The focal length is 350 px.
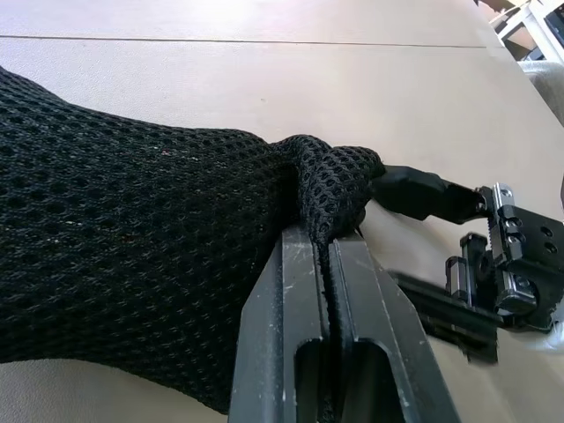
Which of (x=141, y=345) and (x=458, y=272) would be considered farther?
(x=458, y=272)

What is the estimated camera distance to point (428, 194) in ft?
0.597

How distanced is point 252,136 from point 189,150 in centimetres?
1.8

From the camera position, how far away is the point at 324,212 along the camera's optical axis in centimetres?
7.9

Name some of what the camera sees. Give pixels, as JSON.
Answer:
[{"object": "soft black mesh drawstring pouch", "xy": [132, 256]}]

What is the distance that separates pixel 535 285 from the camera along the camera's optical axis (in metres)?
0.136

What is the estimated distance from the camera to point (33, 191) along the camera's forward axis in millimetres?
70

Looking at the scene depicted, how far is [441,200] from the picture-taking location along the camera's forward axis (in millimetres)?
183

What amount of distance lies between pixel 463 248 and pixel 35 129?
18.1cm

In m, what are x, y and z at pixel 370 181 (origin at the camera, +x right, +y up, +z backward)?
(0.023, 0.008, -0.092)

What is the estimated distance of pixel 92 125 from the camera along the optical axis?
82mm

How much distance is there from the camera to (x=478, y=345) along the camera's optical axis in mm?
142

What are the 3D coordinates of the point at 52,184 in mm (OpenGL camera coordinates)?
(-48, 5, -71)

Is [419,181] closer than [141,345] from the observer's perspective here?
No

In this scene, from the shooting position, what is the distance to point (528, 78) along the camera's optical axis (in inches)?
17.92

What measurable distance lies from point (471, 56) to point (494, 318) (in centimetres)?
32.9

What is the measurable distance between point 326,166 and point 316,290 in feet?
0.119

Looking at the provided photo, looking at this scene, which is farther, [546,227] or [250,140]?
[546,227]
